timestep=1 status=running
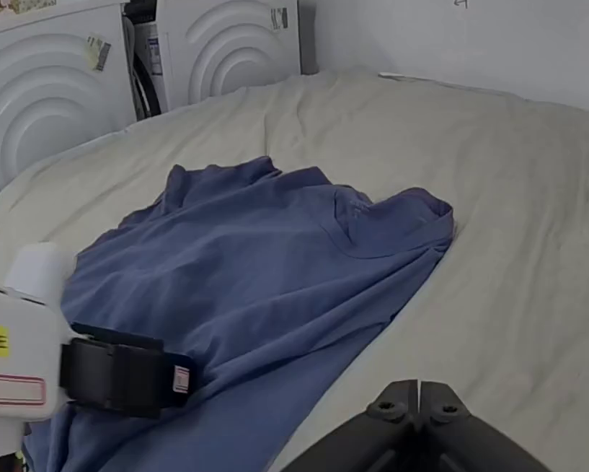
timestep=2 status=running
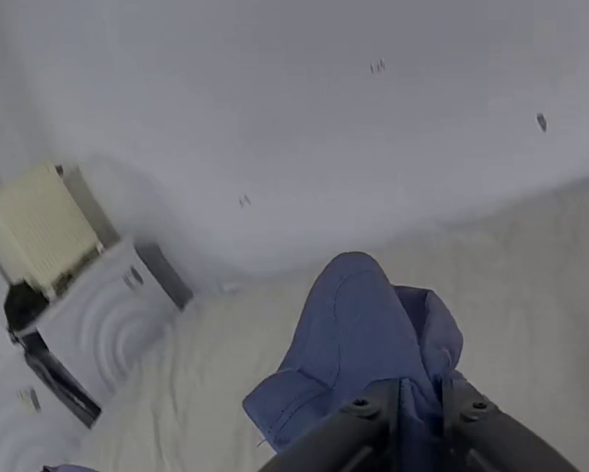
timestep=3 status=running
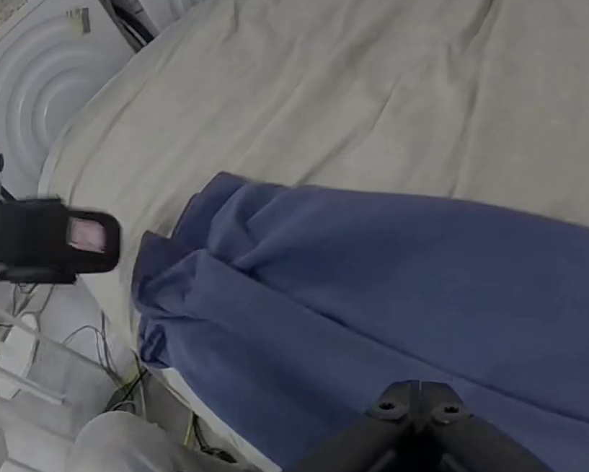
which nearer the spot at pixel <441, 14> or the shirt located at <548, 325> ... The shirt located at <548, 325>
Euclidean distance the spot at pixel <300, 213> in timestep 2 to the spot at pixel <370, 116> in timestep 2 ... 42.5 centimeters
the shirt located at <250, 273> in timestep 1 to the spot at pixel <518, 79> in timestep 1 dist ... 101.6 centimeters
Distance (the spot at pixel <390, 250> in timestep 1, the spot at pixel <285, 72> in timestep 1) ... 120.6 centimeters
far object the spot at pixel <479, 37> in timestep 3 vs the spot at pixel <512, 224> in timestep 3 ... The spot at pixel <479, 37> in timestep 3
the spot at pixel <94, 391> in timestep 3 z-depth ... 107.7 centimeters
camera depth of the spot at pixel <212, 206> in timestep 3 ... 32.3 centimeters
